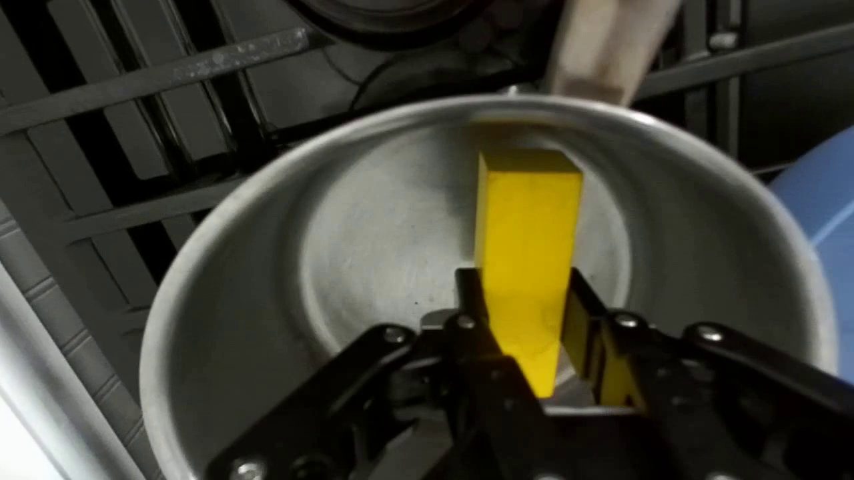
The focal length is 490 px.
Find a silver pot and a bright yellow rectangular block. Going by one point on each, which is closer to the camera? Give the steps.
Silver pot: at (324, 254), depth ≈ 21.6 cm
Bright yellow rectangular block: at (529, 182), depth ≈ 14.7 cm
Depths: 14.7 < 21.6
Closer: bright yellow rectangular block
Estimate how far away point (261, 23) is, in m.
0.220
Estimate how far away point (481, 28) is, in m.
0.219
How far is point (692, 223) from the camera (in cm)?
15.8
